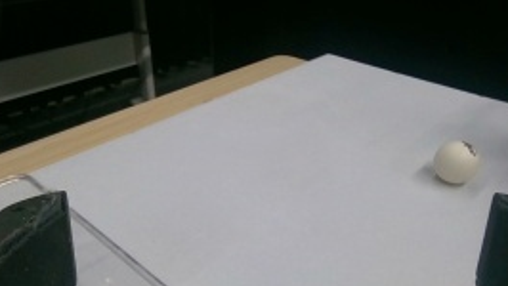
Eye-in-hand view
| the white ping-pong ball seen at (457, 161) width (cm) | 3.8 |
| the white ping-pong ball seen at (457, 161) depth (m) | 0.377 |
